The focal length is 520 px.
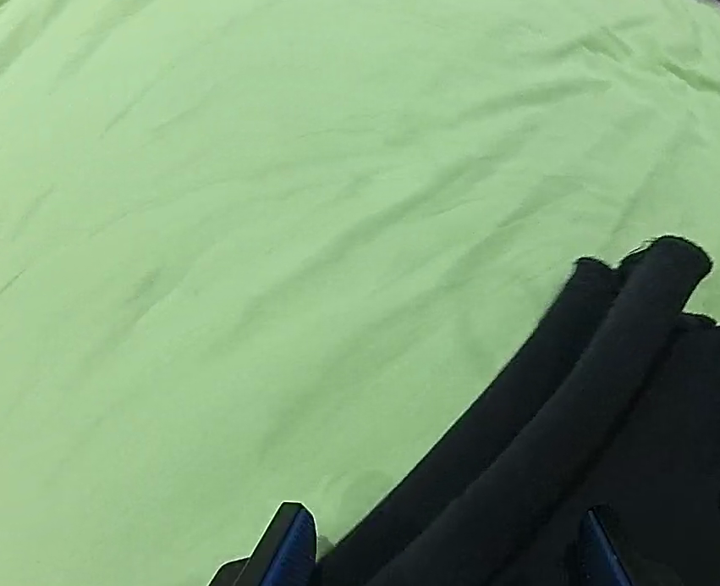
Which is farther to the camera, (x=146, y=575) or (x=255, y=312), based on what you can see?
(x=255, y=312)

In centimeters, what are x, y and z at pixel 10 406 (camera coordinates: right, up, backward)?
(-12.7, -3.3, -15.3)

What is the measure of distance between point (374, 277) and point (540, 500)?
9.2 cm

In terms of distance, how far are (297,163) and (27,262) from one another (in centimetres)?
11.9

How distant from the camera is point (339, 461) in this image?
0.149 metres

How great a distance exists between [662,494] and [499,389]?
0.062m

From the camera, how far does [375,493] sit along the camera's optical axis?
5.66 inches

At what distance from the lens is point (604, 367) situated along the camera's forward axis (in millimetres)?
143

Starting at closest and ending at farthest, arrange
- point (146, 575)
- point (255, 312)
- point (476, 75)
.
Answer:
1. point (146, 575)
2. point (255, 312)
3. point (476, 75)

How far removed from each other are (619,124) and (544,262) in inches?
4.26

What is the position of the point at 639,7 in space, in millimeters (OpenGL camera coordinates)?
(199, 232, -318)

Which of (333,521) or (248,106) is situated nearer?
(333,521)

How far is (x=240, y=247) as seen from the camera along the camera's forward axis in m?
0.187

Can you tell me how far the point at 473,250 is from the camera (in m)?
0.189

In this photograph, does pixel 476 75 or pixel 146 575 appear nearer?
pixel 146 575

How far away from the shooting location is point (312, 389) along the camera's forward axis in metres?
0.160

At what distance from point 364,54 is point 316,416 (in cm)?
18.8

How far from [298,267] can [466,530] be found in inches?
4.10

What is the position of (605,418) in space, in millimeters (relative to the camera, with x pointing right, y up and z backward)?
(71, -36, -137)

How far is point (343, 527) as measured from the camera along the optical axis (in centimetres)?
13.8

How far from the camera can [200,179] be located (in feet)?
0.672

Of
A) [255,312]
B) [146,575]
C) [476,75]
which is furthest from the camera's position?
[476,75]

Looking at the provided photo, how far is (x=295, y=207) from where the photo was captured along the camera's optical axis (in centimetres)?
19.7
